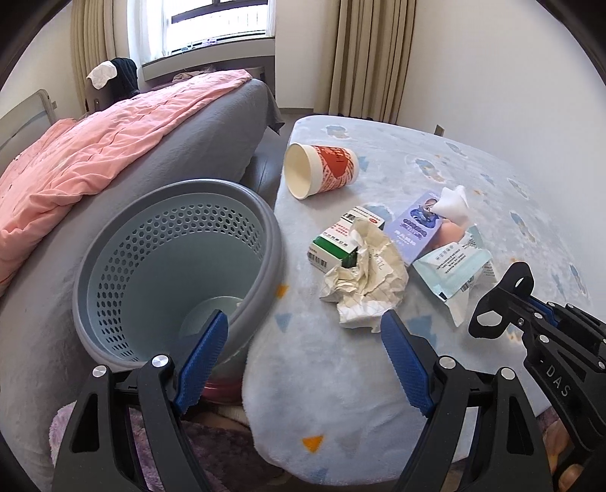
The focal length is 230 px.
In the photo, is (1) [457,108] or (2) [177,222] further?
(1) [457,108]

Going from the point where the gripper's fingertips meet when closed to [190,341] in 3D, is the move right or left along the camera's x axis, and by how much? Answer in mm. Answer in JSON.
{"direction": "left", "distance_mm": 46}

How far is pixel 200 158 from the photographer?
0.461 m

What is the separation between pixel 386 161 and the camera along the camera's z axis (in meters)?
0.381

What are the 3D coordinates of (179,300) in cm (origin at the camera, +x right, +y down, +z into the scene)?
(-24.2, 8.1, 40.1)

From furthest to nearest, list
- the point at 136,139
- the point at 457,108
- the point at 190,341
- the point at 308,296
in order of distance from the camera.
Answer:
the point at 457,108 > the point at 136,139 > the point at 308,296 > the point at 190,341

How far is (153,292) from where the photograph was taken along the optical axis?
33.3cm

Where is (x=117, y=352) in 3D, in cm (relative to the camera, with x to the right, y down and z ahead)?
(-19.8, 10.0, 17.4)

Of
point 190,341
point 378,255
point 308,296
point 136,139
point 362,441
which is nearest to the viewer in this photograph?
point 190,341

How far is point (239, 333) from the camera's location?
0.167 metres

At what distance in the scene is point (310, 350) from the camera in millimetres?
176

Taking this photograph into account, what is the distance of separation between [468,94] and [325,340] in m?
1.325

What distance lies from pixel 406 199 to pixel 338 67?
170.8cm

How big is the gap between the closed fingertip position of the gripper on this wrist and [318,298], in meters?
0.077

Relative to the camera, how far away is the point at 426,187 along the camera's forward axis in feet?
1.108

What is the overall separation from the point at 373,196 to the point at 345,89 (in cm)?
174.4

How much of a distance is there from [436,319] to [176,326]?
0.441 meters

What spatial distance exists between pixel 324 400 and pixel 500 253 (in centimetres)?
31.7

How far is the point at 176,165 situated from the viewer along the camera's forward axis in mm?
386

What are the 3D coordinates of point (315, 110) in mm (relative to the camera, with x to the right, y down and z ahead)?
(93, -1250, 1689)

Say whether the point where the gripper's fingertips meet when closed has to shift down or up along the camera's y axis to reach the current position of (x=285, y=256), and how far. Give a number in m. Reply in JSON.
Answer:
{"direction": "up", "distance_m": 0.037}

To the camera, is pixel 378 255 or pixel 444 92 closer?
pixel 378 255

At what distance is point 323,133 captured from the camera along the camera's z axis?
17.57 inches

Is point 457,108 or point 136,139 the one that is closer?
point 136,139

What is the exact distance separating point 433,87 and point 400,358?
1663 millimetres

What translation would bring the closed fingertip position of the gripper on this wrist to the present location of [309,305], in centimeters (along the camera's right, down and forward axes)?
(0.5, 0.7, 7.2)

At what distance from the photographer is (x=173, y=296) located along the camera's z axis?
1.257 feet
